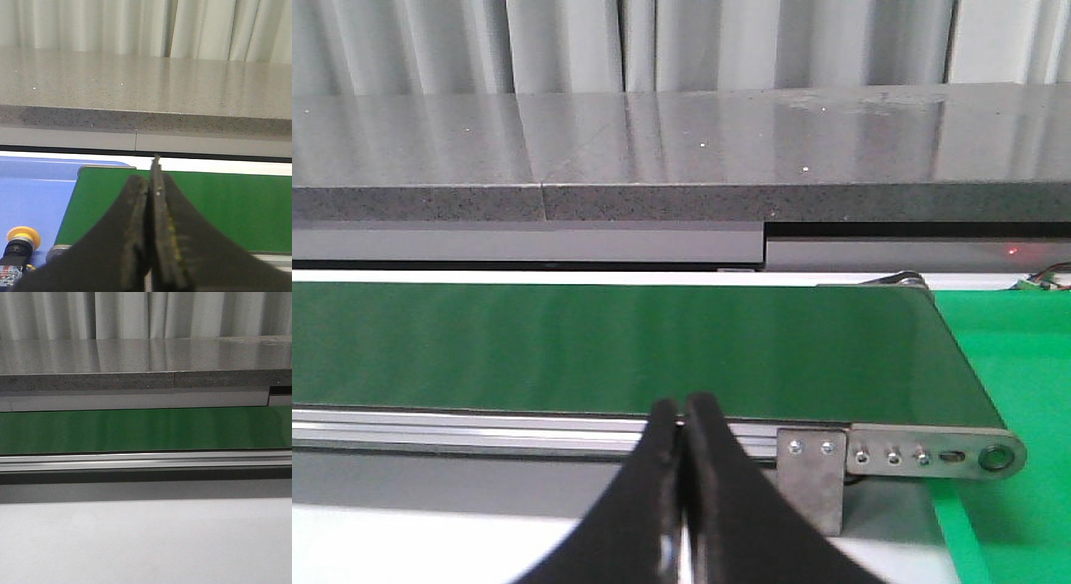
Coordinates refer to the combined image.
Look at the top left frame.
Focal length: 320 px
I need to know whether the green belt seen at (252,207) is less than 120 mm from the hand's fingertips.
no
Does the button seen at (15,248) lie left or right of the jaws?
left
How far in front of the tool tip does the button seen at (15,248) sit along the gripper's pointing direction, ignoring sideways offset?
17.6 cm
